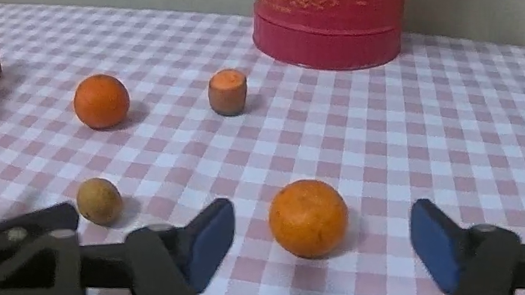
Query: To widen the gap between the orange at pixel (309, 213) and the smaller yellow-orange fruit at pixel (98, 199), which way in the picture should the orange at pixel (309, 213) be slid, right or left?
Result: right
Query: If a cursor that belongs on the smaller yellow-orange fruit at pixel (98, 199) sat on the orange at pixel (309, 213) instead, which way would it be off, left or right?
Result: right
